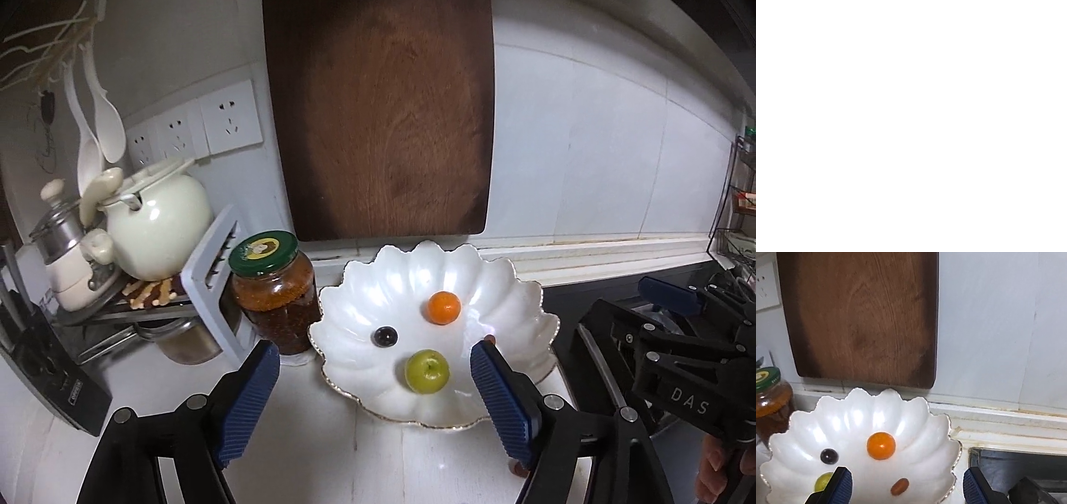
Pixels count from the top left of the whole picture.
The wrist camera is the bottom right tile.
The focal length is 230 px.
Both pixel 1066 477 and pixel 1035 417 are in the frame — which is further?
pixel 1035 417

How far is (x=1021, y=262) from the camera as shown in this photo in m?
0.266

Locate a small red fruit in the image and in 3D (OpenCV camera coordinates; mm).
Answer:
(900, 486), at (-15, 146, 283)

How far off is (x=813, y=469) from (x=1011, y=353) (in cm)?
36.3

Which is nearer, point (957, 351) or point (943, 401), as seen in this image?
point (957, 351)

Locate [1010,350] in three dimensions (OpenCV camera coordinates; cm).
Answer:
(15.5, -4.6, 33.5)

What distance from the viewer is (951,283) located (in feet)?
1.008

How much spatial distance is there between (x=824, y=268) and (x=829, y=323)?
0.297 feet

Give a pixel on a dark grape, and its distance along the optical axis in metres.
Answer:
(829, 455), 0.324 metres

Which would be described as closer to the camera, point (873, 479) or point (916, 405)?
point (873, 479)

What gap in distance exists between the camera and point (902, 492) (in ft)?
0.932

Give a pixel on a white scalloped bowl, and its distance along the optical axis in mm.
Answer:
(934, 428), 348 mm

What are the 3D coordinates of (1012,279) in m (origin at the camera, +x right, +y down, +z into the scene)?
(0.141, -0.144, 0.282)

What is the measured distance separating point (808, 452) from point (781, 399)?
10.0 centimetres

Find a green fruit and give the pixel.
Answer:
(822,482)

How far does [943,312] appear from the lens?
331 mm

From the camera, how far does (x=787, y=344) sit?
421 mm

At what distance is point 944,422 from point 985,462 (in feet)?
0.316

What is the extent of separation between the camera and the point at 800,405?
0.471 metres

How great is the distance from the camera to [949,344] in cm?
35.5

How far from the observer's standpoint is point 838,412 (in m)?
0.390
